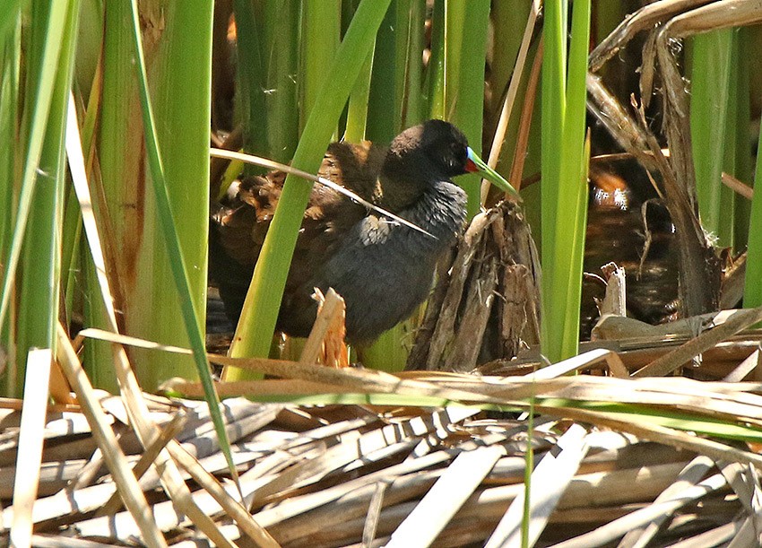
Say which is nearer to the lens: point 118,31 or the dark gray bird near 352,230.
Point 118,31

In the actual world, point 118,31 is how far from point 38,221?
13.5 cm

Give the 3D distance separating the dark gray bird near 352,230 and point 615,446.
39.4 cm

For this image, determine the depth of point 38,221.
88.1 cm

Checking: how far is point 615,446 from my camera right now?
93.9 cm

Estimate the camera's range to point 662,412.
93.7 cm

